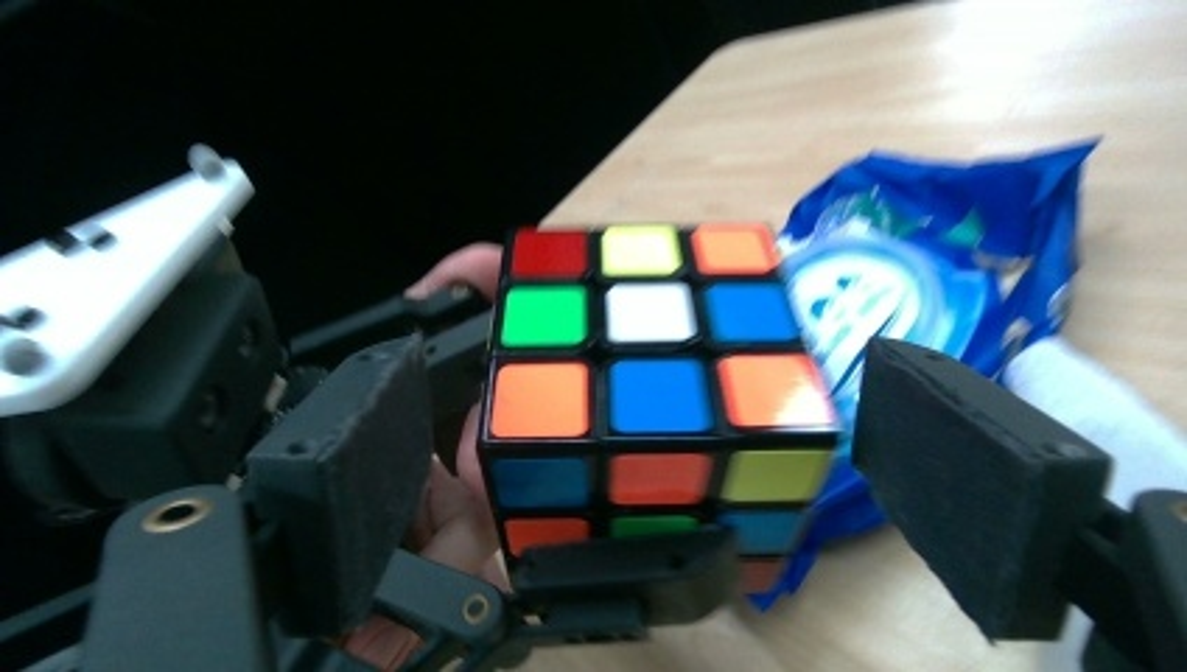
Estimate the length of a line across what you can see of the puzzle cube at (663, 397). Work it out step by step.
Physical size ≈ 5.5 cm
Endpoints: (487, 379), (835, 415)
Size in pixels = √((835 − 487)² + (415 − 379)²) = 350 px
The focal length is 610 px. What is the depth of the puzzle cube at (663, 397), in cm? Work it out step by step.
Depth = focal length × physical size / size in pixels = 610 × 5.5 / 350 = 9.6 cm
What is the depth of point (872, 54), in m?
0.441
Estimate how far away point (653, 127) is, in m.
0.543
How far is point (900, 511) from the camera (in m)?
0.085
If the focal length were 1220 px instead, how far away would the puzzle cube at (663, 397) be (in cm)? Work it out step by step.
Depth = focal length × physical size / size in pixels = 1220 × 5.5 / 350 = 19.2 cm
